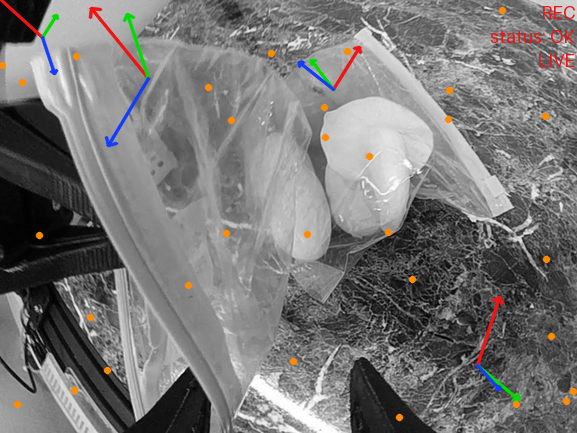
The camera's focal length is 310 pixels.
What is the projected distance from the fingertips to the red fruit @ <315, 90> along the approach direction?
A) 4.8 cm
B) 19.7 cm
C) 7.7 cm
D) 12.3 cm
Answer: B
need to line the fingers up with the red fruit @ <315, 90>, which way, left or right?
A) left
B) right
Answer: B
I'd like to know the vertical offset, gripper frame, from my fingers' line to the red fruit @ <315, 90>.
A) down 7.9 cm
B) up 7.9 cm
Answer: B
